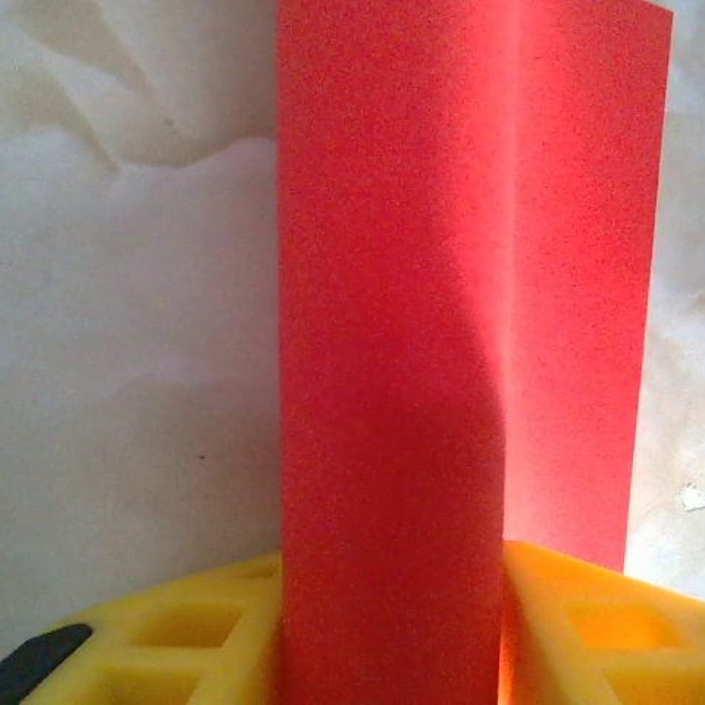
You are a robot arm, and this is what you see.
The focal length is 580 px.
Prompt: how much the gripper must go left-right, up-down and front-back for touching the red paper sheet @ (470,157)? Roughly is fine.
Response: 1 centimetre to the right, 6 centimetres up, 1 centimetre back

